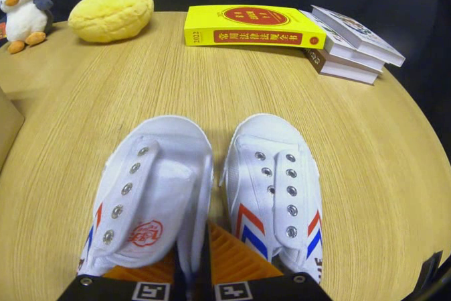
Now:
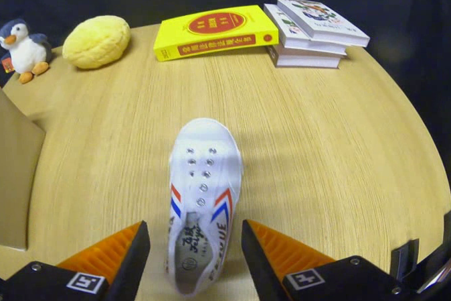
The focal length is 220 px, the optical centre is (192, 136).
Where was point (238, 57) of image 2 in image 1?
[278, 56]
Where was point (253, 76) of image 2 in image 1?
[299, 78]
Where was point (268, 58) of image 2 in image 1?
[309, 63]
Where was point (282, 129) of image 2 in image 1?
[339, 140]
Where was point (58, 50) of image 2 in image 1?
[60, 23]
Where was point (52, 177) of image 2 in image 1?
[25, 177]
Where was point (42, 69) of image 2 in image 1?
[37, 40]
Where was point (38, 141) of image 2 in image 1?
[13, 127]
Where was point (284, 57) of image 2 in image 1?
[328, 63]
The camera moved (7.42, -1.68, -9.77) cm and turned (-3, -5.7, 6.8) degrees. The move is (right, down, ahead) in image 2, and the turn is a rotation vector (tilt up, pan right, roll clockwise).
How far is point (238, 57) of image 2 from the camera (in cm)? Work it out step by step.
In image 1: (278, 56)
Lens distortion: too large to triangulate
Depth ≈ 43.2 cm
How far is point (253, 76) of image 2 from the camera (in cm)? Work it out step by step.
In image 1: (299, 78)
Lens distortion: too large to triangulate
Depth ≈ 39.0 cm
